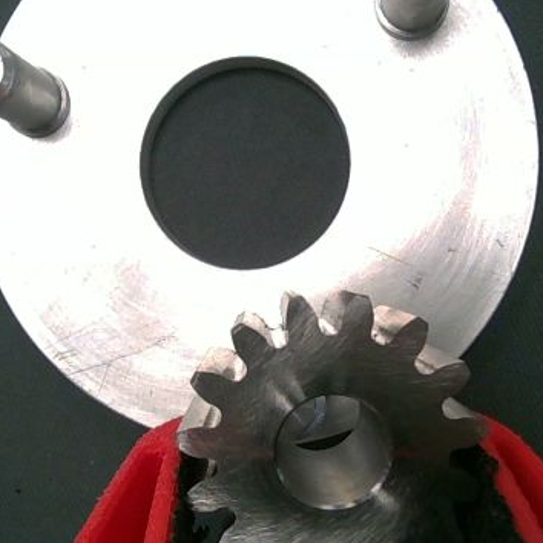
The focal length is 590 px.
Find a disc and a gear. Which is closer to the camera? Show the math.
Disc: pixel (148, 2), depth ≈ 14.1 cm
Gear: pixel (315, 394), depth ≈ 7.6 cm
Compare the depths: 7.6 < 14.1
Closer: gear
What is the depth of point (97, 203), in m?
0.144
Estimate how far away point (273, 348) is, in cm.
7.5
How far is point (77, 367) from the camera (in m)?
0.145
